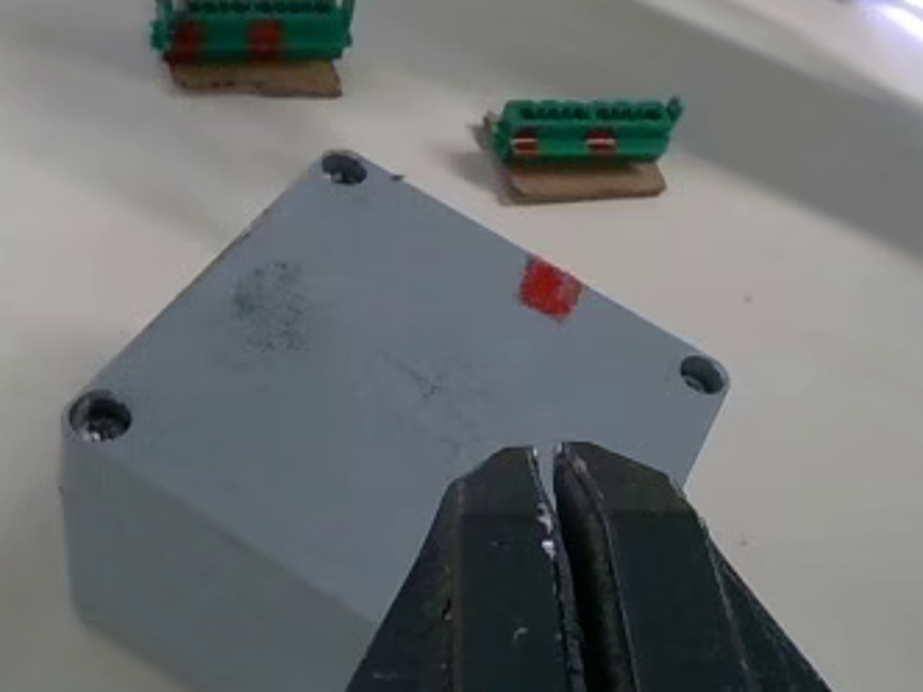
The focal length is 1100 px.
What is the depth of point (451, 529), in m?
0.077
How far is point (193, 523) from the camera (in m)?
0.130
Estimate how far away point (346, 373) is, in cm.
14.5
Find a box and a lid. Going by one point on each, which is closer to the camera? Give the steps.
Box: pixel (209, 548), depth ≈ 13.2 cm
Lid: pixel (418, 329), depth ≈ 15.4 cm
Depths: 13.2 < 15.4
Closer: box
